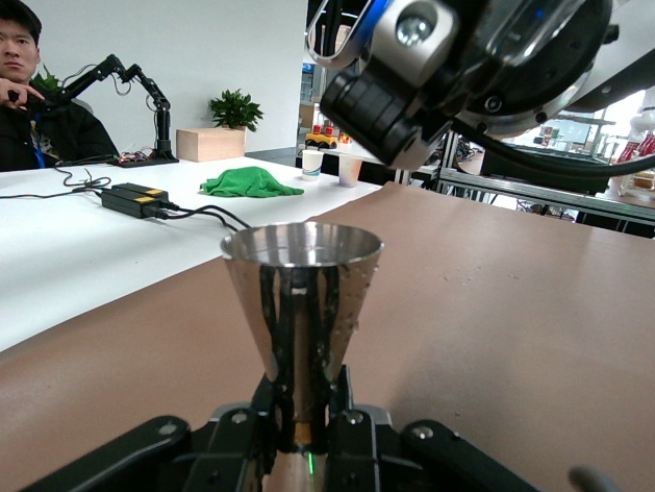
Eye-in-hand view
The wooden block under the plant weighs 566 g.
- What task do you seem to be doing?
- Holding a cone-shaped metal cup
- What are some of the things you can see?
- Metal cup, green cloth, potted plant, robot arms, a person
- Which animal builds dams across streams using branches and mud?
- The beaver
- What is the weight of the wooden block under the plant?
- 566 g
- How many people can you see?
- One
- Kindly provide the distance between the shiny cone-shaped metal cup seen at 301,276 and the surface at 349,265.
- 12 mm
